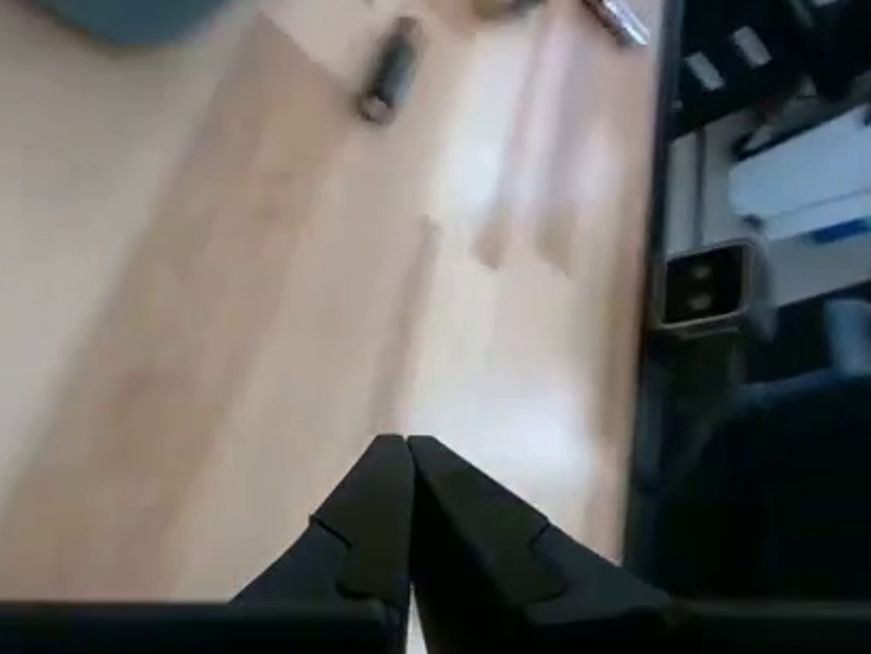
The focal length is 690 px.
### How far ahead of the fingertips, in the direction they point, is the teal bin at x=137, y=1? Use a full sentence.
In the gripper's forward direction, the gap from the tips to the teal bin measures 11.5 centimetres.

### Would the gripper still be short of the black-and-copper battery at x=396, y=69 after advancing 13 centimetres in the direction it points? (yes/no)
Yes

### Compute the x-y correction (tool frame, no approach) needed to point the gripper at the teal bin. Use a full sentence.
The end effector points straight at the teal bin after shifting 6.5 centimetres left and 8.1 centimetres up.

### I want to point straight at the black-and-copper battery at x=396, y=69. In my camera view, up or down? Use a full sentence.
To be aimed dead at the black-and-copper battery at x=396, y=69, I should move in my camera view up.

